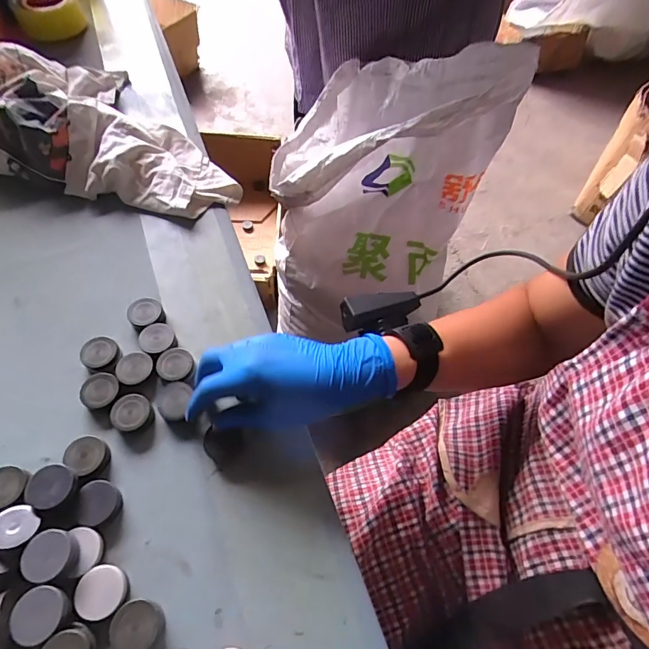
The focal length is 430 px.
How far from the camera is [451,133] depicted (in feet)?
1.88

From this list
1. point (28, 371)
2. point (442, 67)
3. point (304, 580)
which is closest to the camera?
point (304, 580)

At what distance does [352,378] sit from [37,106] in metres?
0.52

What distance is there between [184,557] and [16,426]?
189 millimetres

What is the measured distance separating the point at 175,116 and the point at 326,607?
69.9 cm

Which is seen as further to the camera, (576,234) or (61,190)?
(576,234)

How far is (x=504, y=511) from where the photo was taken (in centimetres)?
38.1

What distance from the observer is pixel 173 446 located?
0.37 meters

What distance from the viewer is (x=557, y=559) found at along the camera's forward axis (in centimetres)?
33.2

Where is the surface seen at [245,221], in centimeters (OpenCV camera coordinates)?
(-27.7, -35.9, 150.4)

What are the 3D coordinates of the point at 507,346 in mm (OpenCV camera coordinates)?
(157, 19, 369)

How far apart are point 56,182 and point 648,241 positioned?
0.61 metres

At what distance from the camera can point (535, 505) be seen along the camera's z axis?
0.36m

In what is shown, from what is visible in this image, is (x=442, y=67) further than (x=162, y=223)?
Yes

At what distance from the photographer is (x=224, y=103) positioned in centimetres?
226.5

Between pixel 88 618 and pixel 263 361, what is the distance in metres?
0.21

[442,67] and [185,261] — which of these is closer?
[185,261]

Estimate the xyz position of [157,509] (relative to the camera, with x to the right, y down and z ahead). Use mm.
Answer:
(-135, 149, 347)

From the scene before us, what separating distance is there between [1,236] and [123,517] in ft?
1.22

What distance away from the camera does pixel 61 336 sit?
426 millimetres

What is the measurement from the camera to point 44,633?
28.2 cm

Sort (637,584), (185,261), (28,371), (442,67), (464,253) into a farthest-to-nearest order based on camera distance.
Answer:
(464,253) > (442,67) > (185,261) > (28,371) > (637,584)

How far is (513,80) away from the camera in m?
0.56
